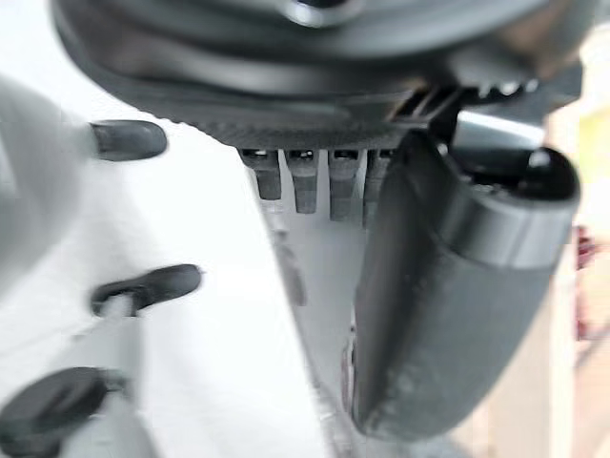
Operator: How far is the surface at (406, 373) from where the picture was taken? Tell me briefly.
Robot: About 2.8 inches.
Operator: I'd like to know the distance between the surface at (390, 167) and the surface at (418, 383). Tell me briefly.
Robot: It comes to 2.1 inches.
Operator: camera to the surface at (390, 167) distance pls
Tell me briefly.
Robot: Maybe 2.8 inches.
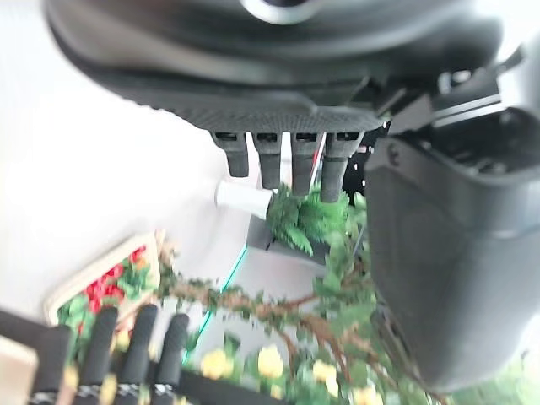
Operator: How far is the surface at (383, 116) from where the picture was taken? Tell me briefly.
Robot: About 2.6 inches.
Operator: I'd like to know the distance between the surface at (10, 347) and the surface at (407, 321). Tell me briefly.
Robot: It comes to 15.1 inches.
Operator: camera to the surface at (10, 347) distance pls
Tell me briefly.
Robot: Maybe 10.2 inches.
